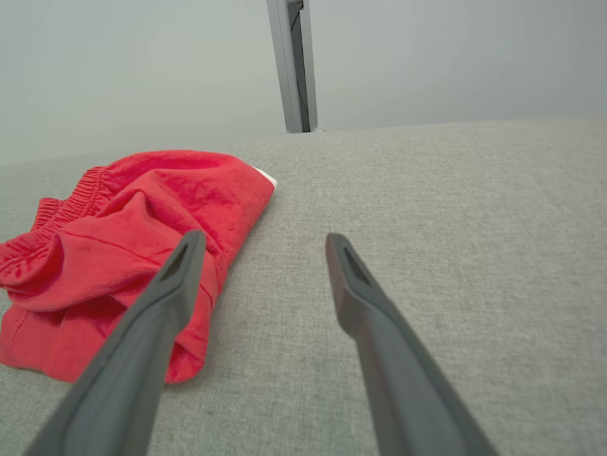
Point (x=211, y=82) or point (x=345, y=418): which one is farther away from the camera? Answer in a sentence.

Point (x=211, y=82) is further.

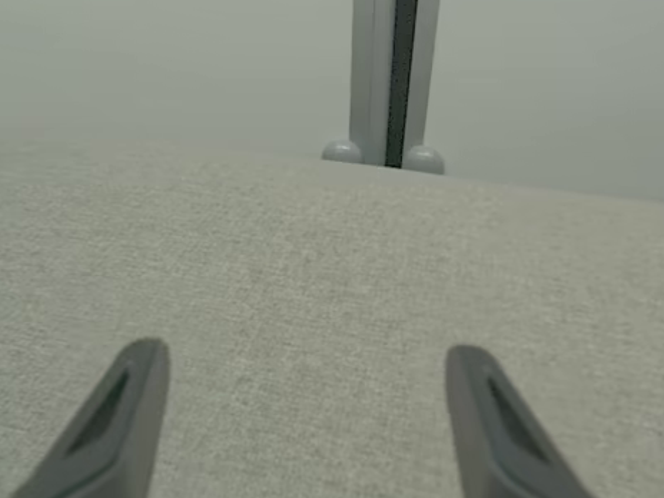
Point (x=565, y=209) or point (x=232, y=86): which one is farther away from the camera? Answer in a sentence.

Point (x=232, y=86) is further.

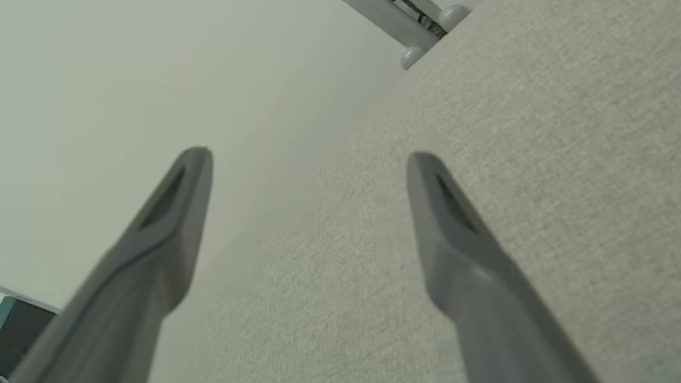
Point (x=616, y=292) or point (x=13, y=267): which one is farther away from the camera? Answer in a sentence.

Point (x=13, y=267) is further.

